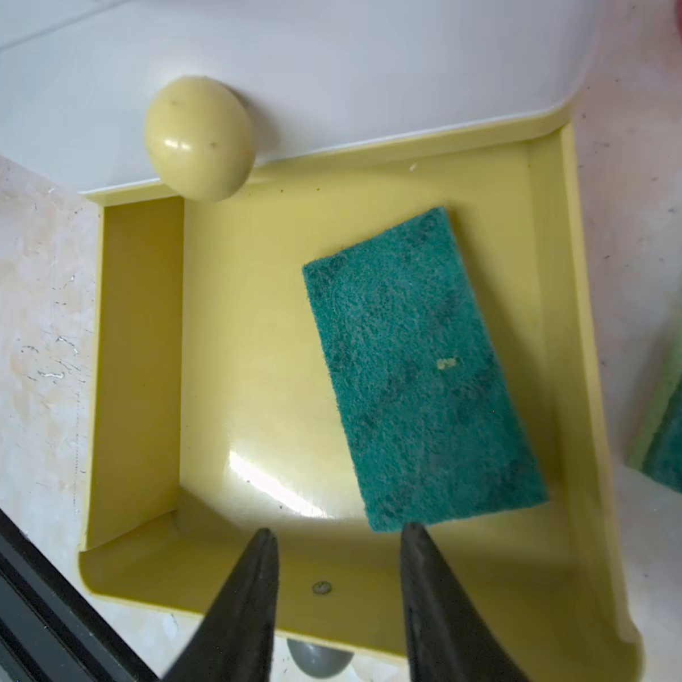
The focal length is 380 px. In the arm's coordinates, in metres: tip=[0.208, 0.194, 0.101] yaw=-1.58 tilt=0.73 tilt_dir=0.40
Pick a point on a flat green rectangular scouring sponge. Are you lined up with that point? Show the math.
Flat green rectangular scouring sponge: pixel (418, 373)
Going straight down, the gripper lands at: (394, 497)
Error right in the image ≈ 0.012 m
Error up in the image ≈ 0.046 m
Image right, in the arm's axes = (cos(yaw), sin(yaw)) = (cos(-1.58), sin(-1.58)) = (-0.009, -1.000)
Image up, in the arm's axes = (-sin(yaw), cos(yaw)) = (1.000, -0.009)
Move = error right × image right + error up × image up = 0.012 × (-0.009, -1.000) + 0.046 × (1.000, -0.009) = (0.046, -0.012) m
Goal = tip + move = (0.208, 0.194) + (0.046, -0.012) = (0.254, 0.182) m
Length of the move = √(0.046² + (-0.012)²) = 0.048 m
Lined up (within 0.02 m)? 0.048 ≥ 0.02, so no
